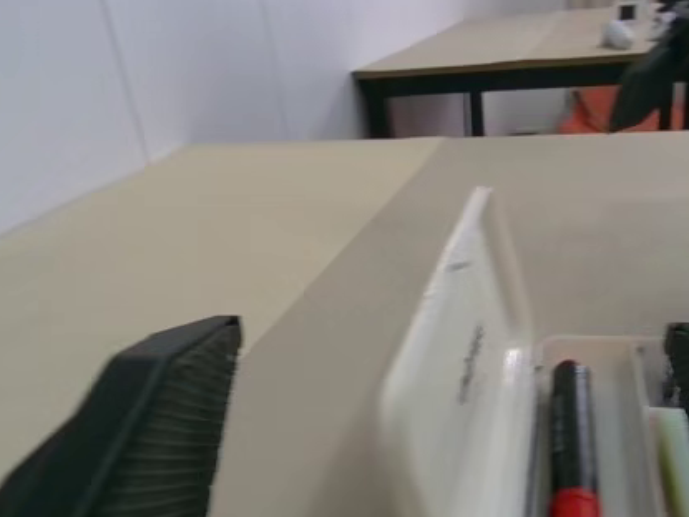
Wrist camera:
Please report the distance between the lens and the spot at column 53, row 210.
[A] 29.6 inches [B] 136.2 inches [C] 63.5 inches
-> [A]
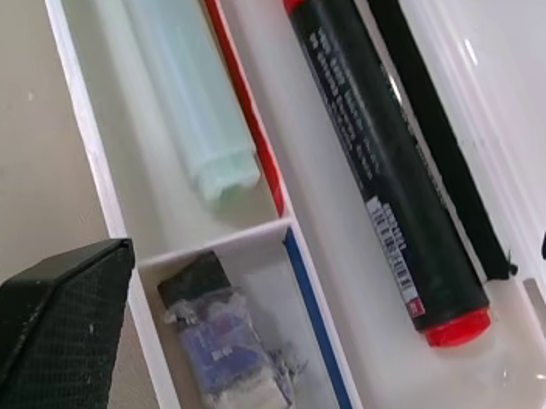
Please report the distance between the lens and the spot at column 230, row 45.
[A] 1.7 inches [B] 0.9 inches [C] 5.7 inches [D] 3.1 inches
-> [C]
